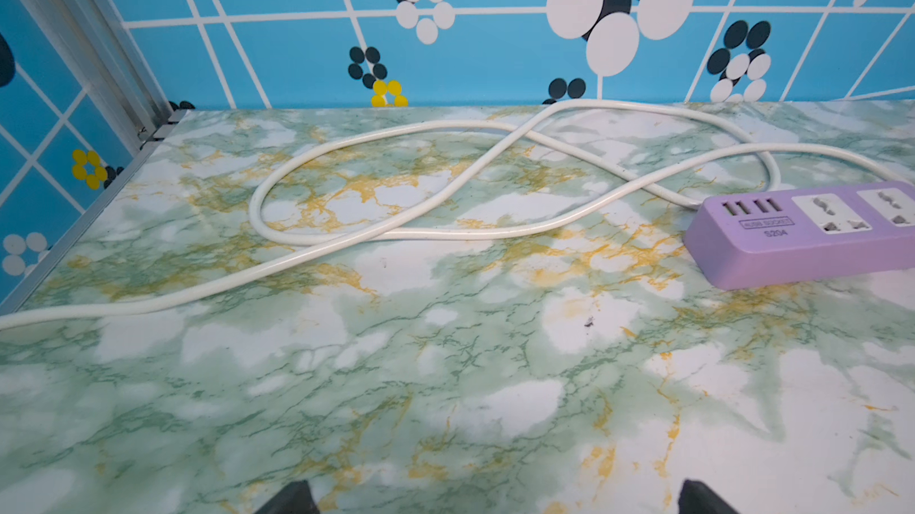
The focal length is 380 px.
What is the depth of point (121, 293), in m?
0.231
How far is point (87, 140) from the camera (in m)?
0.311
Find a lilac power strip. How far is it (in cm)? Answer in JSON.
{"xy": [787, 235], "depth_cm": 23.1}
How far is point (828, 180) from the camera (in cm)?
32.0
